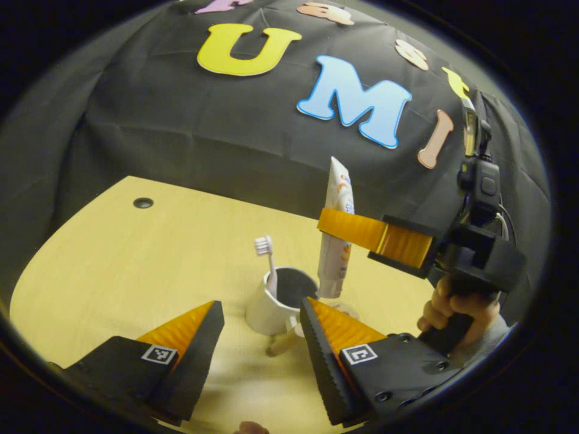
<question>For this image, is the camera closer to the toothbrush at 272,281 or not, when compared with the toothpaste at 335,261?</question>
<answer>No.</answer>
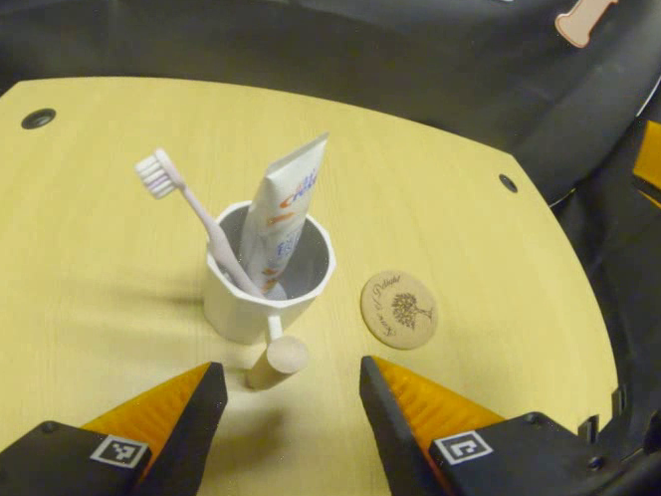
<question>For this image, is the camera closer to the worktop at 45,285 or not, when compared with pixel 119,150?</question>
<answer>Yes.</answer>
